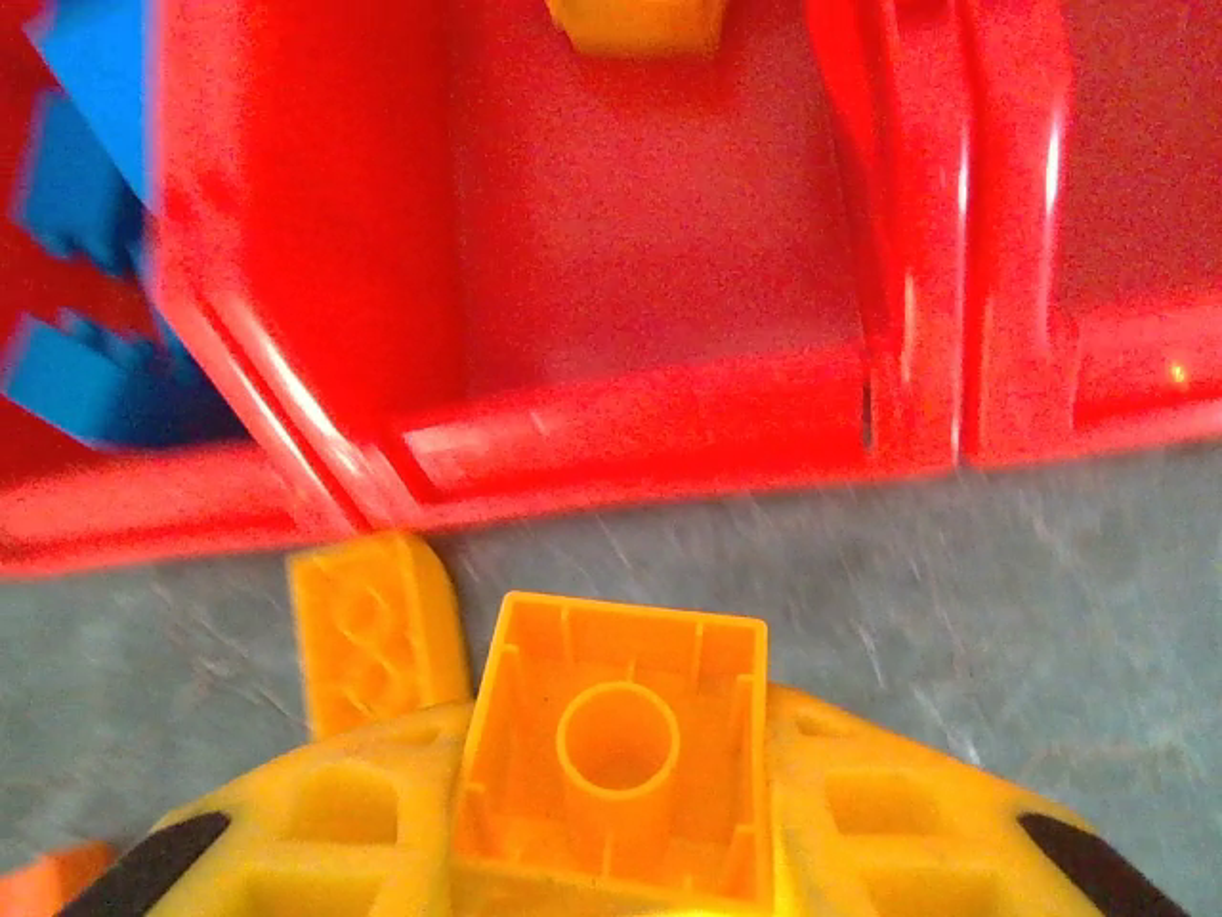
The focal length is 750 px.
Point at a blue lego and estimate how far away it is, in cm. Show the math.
Location: (111, 390)
Endpoints: (106, 447), (143, 339)
Apparent size = sqrt((143 - 106)^2 + (447 - 339)^2) = 114 px
True size: about 2.6 cm
Distance = focal length * true size / apparent size = 750 * 2.6 / 114 = 17.1 cm
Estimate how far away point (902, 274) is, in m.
0.112
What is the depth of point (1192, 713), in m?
0.144
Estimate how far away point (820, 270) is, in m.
0.172
